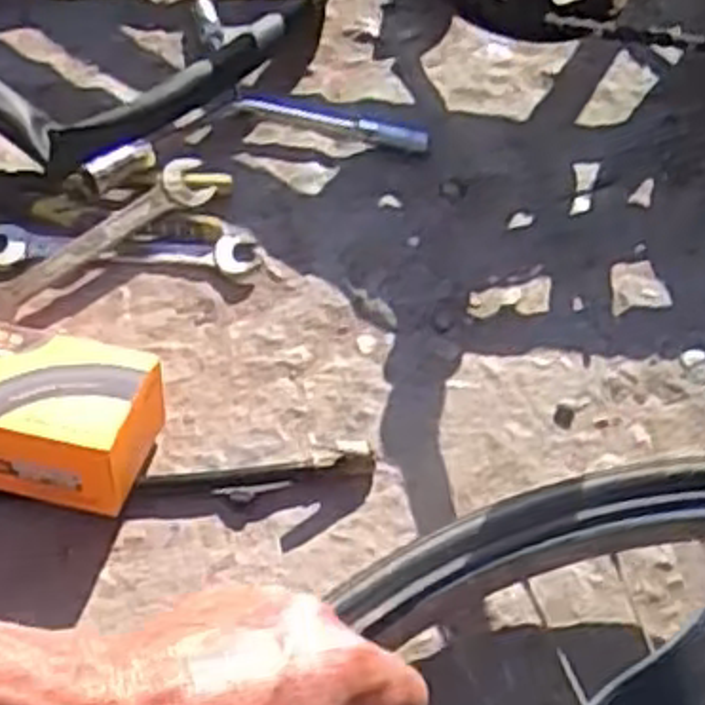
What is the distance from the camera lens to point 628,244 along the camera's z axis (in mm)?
760

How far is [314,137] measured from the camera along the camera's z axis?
816 mm

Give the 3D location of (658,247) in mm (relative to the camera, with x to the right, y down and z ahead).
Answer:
(203, -69, 758)

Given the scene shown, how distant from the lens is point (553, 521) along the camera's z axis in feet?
1.797

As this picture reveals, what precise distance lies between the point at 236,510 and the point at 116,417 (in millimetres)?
88

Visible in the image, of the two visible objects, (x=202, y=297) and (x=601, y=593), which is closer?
(x=601, y=593)

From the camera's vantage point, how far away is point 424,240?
751 mm

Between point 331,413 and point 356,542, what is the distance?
82 millimetres

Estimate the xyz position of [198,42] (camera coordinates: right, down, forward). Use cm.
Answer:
(-12.0, -24.1, 89.1)

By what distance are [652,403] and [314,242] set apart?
240 mm

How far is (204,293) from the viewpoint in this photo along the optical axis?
715 millimetres

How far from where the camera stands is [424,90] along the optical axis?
34.38 inches

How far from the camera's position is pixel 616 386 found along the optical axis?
0.679 meters

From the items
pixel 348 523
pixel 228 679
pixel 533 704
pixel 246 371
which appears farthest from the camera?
pixel 246 371

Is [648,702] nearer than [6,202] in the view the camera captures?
Yes

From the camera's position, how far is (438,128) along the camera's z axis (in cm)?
83.4

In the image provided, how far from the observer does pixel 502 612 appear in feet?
1.905

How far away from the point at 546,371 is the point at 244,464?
7.44 inches

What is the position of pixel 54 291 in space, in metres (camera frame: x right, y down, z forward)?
(-0.184, -0.037, 0.705)

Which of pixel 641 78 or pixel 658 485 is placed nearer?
pixel 658 485

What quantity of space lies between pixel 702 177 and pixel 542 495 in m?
0.352

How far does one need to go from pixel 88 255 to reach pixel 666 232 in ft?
1.246

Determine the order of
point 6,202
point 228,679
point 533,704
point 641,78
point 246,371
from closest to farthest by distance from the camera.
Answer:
point 228,679, point 533,704, point 246,371, point 6,202, point 641,78
